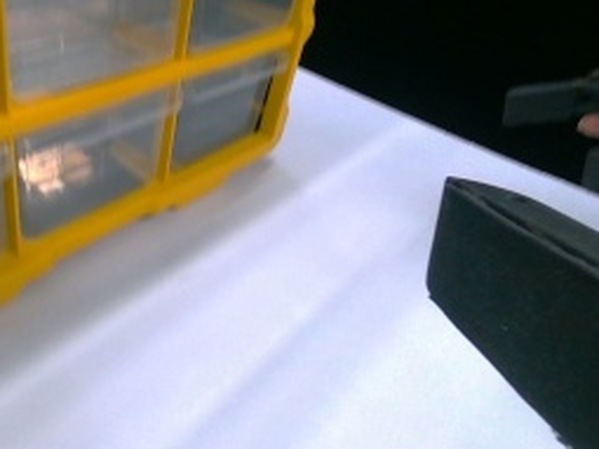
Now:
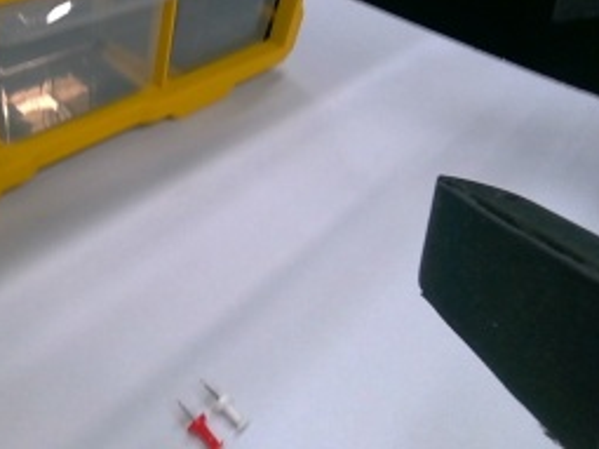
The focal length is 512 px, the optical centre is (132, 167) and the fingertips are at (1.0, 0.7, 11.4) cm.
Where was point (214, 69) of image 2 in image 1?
[211, 162]
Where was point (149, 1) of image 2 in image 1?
[153, 116]
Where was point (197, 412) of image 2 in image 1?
out of view
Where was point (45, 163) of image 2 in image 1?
[62, 257]
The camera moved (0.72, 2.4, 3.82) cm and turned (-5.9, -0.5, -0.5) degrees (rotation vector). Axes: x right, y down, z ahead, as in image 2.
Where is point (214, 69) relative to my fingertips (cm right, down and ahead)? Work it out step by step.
Match in image 1: (211, 162)
Lens distortion: small
With the camera's turn undone = (211, 162) rotated by (5.9, 0.5, 0.5) degrees = (216, 110)
Shift in y = 110 - 69 = 41 px
Pixels from centre = 110 - 167 = -57 px
Depth = (focal length * move down - pixels from centre * move ahead) / shift = (512 * 2.4 - (-57) * 3.82) / 41 = (1228.8 - (-217.74)) / 41 = 1446.54 / 41 = 35.3 cm
Right of the camera = (x - centre x) * depth / focal length = (214 - 132) * 35.3 / 512 = 5.7 cm
Down from the camera = (y - centre y) * depth / focal length = (69 - 167) * 35.3 / 512 = -6.8 cm
Offset = (right, down, depth) - fingertips = (5.7, -6.8, 35.3) - (1.0, 0.7, 11.4) = (4.7, -7.5, 23.9) cm
Between the fingers? no
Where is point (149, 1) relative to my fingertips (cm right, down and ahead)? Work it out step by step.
Match in image 1: (153, 116)
Lens distortion: small
With the camera's turn undone = (153, 116) rotated by (5.9, 0.5, 0.5) degrees = (159, 62)
Shift in y = 62 - 1 = 61 px
Pixels from centre = 62 - 167 = -105 px
Depth = (focal length * move down - pixels from centre * move ahead) / shift = (512 * 2.4 - (-105) * 3.82) / 61 = (1228.8 - (-401.1)) / 61 = 1629.9 / 61 = 26.7 cm
Right of the camera = (x - centre x) * depth / focal length = (149 - 132) * 26.7 / 512 = 0.9 cm
Down from the camera = (y - centre y) * depth / focal length = (1 - 167) * 26.7 / 512 = -8.7 cm
Offset = (right, down, depth) - fingertips = (0.9, -8.7, 26.7) - (1.0, 0.7, 11.4) = (-0.1, -9.4, 15.3) cm
Between the fingers? no
